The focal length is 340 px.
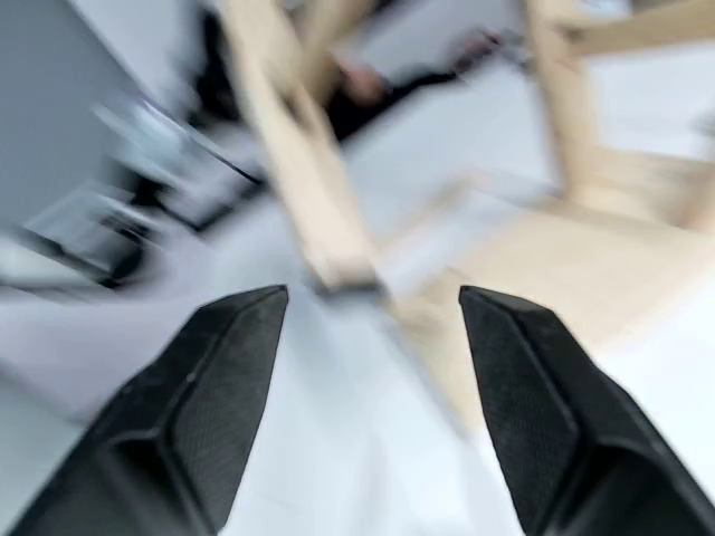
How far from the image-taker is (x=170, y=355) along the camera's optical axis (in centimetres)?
6.0

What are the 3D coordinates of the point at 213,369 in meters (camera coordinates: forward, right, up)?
(0.060, -0.026, -0.015)

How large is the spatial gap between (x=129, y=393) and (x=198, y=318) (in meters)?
0.019

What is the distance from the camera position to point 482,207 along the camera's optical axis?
0.370m

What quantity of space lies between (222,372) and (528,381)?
0.057m

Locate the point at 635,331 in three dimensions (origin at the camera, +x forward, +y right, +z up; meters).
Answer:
(0.191, 0.154, -0.025)

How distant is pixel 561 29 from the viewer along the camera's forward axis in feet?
0.721

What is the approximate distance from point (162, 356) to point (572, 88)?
0.974 feet

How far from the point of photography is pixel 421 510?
0.186 metres

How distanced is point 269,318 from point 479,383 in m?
0.059

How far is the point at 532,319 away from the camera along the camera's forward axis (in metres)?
0.069

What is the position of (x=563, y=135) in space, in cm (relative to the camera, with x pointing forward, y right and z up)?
(25.3, 15.1, 11.2)

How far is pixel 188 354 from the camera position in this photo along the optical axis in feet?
0.198

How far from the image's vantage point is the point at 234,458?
0.229 ft

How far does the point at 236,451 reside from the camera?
0.071m

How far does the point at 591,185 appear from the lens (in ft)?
0.892

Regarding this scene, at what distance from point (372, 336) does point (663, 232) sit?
0.222 metres
